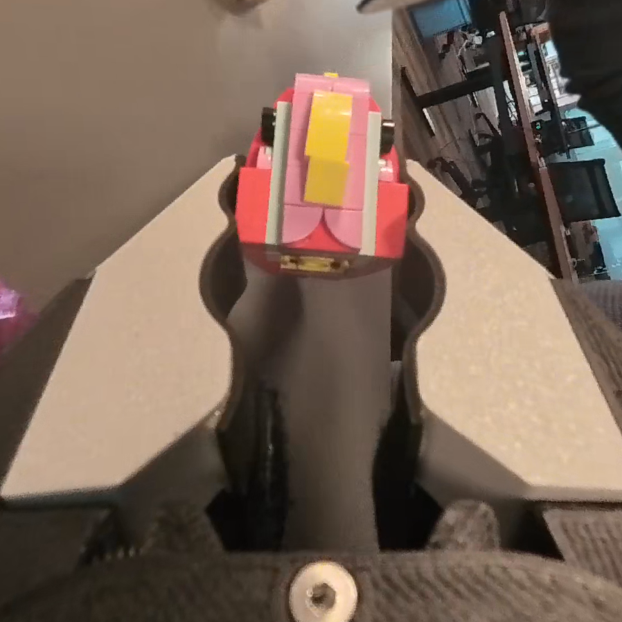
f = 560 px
Depth to the spot at pixel (304, 598), please. Give it in centimeters.
5.6
How far back from the lens is the spot at pixel (434, 475) in centimeters?
7.7
how far past the spot at pixel (59, 321) is the spot at pixel (307, 92), depth-wise
Give it in centimeters.
2.5
Please tell me the depth of the spot at pixel (488, 449) as seen from the camera. Give it in centimeters.
7.0
Between the spot at pixel (269, 208) and the spot at pixel (262, 456), what's closest to the camera?
spot at pixel (269, 208)
